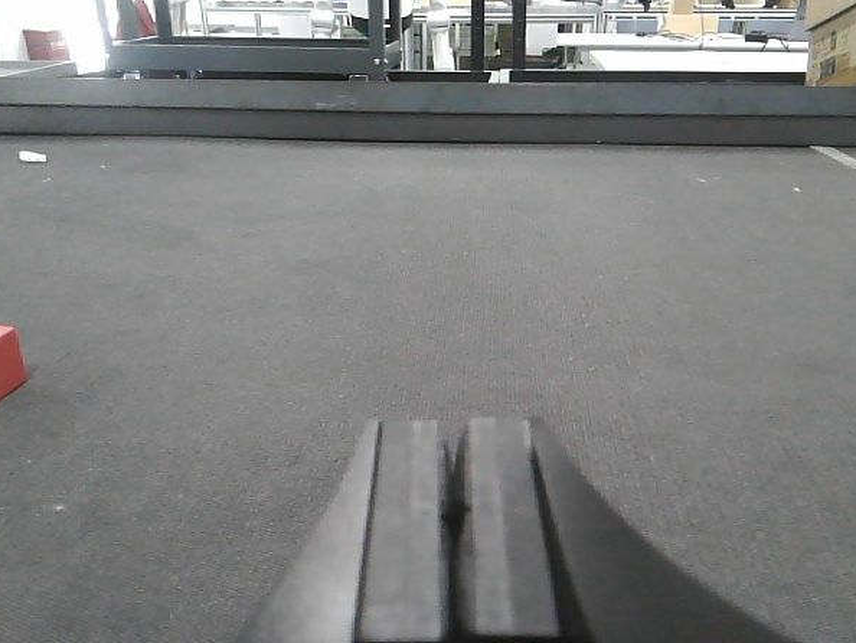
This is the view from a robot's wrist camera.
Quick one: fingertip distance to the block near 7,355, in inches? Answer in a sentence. Right now, the block near 7,355 is 14.9in from the gripper tips.
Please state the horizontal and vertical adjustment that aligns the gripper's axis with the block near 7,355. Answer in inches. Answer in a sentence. The in-plane displacement from the gripper axis to the block near 7,355 amounts to 9.6in left and 4.7in down.
